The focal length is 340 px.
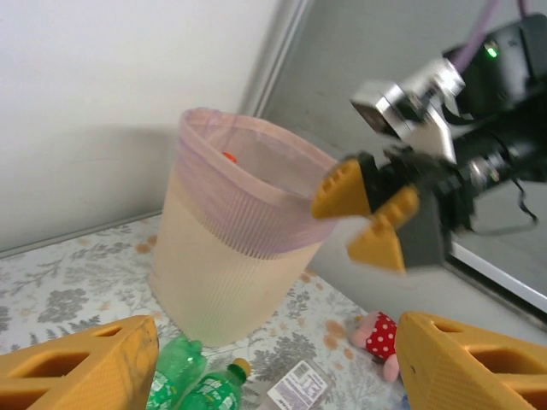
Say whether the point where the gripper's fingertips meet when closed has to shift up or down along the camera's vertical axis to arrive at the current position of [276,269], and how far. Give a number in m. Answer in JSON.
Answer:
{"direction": "down", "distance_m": 0.052}

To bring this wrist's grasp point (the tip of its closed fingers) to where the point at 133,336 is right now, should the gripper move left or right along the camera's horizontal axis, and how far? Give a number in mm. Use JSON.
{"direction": "left", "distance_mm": 35}

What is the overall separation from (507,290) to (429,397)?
815 mm

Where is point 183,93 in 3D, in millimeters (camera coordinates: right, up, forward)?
(-181, 234, 701)

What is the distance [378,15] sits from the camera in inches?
28.68

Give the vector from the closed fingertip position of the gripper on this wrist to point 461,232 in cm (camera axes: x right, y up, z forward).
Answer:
(14.0, 1.5, 15.3)

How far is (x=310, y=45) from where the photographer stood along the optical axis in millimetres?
814

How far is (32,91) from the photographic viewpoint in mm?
469

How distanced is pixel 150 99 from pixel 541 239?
81.7cm

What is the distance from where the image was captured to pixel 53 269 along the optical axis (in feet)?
1.73

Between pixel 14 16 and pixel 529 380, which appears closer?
pixel 529 380

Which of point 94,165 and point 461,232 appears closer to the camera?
point 461,232

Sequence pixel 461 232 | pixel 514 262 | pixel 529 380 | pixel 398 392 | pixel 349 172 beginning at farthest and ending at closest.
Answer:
pixel 514 262, pixel 398 392, pixel 349 172, pixel 461 232, pixel 529 380

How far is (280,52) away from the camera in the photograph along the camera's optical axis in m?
0.81

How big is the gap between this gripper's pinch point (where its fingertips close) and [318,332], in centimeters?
59.8

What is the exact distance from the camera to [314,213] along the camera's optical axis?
1.032ft

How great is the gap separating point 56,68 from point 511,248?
2.901 feet

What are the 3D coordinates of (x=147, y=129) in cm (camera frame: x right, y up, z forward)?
(-24.7, 15.3, 67.8)

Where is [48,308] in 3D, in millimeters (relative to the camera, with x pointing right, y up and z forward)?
(-313, -147, 471)

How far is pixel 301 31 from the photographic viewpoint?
790 mm

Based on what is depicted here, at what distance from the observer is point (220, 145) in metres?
0.57

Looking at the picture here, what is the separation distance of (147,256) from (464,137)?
55.3 cm

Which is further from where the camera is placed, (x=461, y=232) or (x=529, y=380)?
(x=461, y=232)

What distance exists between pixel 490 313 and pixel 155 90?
0.86 metres

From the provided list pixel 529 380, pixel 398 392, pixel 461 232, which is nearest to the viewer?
pixel 529 380

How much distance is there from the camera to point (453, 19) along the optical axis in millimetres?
665

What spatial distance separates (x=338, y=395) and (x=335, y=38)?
740 millimetres
